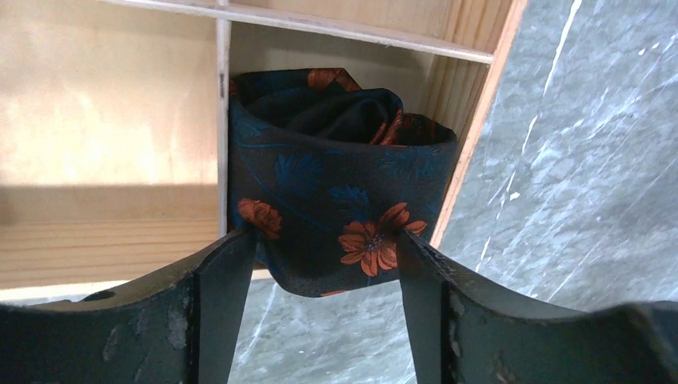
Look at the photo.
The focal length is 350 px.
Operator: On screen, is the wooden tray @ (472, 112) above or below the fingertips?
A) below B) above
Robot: B) above
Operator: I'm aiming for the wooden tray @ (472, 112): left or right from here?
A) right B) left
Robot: A) right
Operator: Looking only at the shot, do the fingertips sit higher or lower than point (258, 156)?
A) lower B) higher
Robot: A) lower
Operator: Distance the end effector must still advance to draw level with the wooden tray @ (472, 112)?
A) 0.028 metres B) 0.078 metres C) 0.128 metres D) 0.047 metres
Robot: D) 0.047 metres
